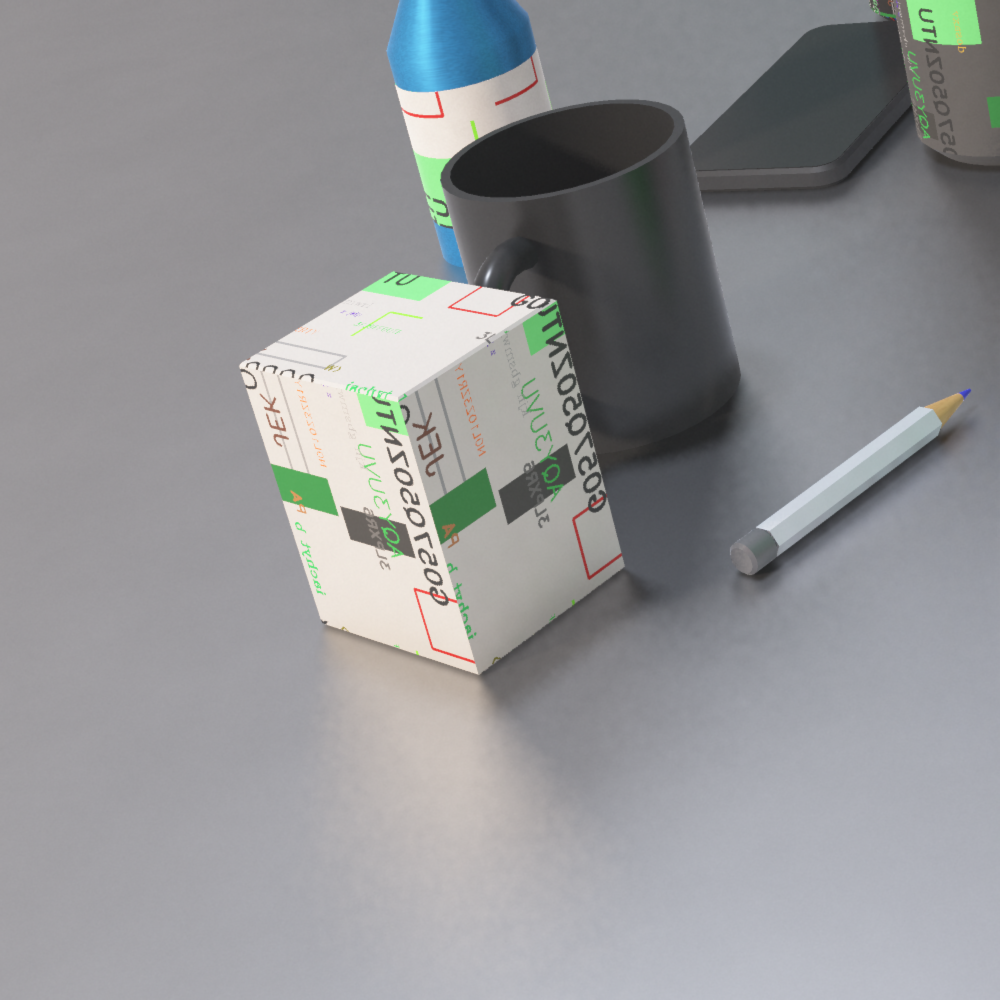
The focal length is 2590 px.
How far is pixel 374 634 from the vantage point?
690 millimetres

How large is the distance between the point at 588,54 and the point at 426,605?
18.86 inches

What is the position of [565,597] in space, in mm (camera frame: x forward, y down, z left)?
(680, 26, -17)

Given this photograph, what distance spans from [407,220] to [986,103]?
8.89 inches

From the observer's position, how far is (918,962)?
52.2cm

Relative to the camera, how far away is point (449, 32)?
0.870m

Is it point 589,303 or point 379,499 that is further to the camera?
point 589,303

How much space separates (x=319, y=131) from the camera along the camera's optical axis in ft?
3.563

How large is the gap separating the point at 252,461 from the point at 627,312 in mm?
143

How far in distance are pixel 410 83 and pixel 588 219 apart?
180 mm

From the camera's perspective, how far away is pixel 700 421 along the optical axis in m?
0.760

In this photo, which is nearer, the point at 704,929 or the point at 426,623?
the point at 704,929

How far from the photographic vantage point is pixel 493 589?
661mm

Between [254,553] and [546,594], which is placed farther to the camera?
[254,553]

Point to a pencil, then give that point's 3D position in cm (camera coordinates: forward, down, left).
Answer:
[842,485], at (69.0, -0.4, -9.1)

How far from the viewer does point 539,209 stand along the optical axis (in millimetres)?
722

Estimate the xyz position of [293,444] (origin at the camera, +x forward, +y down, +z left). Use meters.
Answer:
(0.671, -0.014, 0.054)

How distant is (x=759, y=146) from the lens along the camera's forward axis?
922mm

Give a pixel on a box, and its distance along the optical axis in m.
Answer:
(436, 466), 0.639 m
